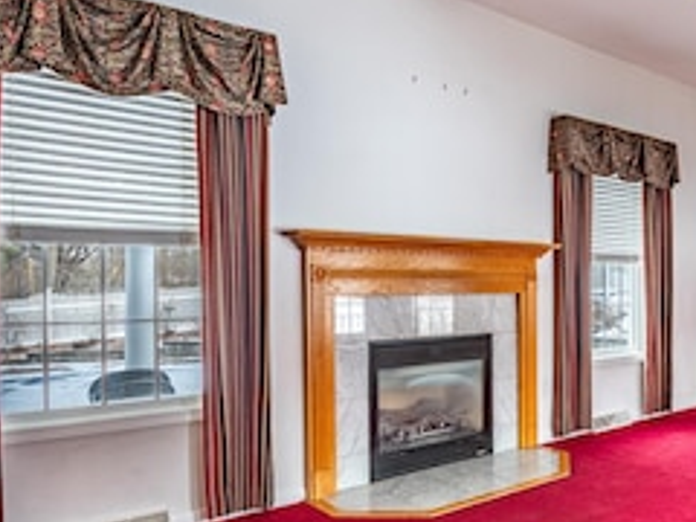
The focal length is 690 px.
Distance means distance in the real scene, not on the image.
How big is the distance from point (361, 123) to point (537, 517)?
7.96 ft

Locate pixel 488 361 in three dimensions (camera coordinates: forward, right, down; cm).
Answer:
(449, 96, 67)

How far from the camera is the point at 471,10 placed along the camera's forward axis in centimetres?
461

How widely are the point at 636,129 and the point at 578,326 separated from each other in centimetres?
182

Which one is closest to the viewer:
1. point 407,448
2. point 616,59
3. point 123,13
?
point 123,13

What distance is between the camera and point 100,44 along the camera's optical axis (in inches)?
137

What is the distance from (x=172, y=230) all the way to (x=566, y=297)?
2.65 metres

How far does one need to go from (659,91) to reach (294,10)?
328cm

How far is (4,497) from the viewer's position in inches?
132

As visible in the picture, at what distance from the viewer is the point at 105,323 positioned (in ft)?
12.1

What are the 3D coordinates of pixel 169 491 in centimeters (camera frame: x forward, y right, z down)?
(366, -77, 112)

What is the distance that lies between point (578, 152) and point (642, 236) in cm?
111

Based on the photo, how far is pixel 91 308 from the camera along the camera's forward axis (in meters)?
3.67

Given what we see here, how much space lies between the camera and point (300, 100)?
13.2 feet

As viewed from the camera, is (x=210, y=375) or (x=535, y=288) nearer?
(x=210, y=375)

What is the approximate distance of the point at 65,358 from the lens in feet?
11.8

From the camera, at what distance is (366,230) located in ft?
13.7

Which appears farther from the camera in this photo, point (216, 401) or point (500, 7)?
point (500, 7)

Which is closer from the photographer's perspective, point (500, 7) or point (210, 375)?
point (210, 375)

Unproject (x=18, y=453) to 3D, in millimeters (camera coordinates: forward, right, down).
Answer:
(3402, -1272, 827)

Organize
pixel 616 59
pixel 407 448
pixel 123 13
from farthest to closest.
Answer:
pixel 616 59
pixel 407 448
pixel 123 13

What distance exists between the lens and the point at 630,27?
462 centimetres

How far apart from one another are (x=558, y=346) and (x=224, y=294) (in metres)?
2.41
